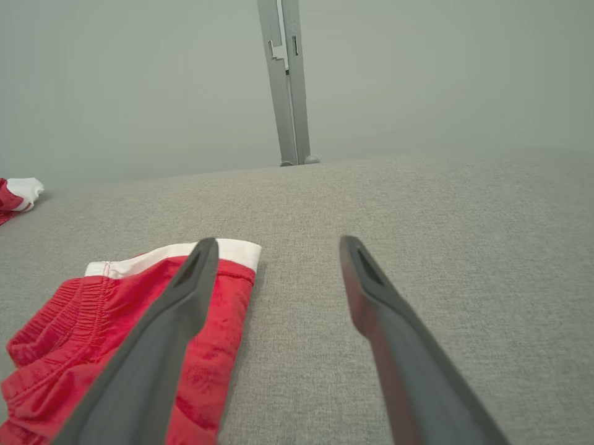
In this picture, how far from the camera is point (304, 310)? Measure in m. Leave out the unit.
0.231
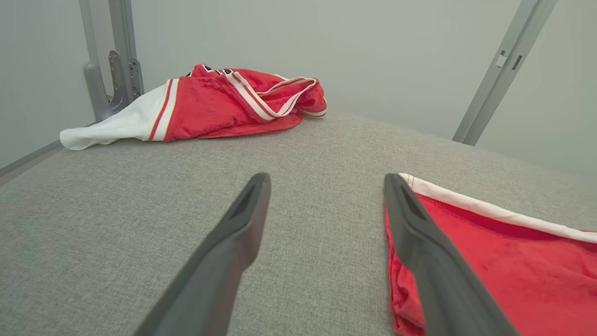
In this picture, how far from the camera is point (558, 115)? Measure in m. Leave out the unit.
0.626
